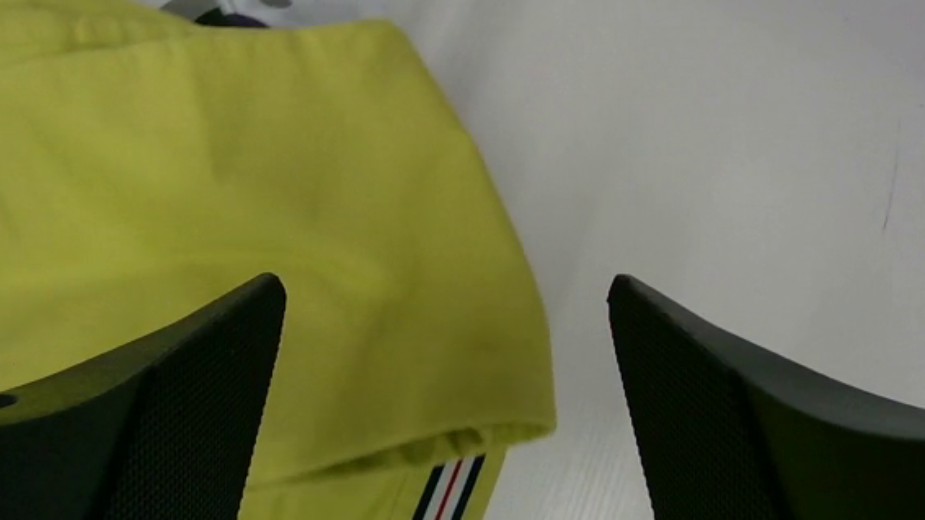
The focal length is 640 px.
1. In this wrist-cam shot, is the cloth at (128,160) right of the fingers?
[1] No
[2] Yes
1
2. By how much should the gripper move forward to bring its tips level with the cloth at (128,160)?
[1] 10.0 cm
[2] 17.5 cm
1
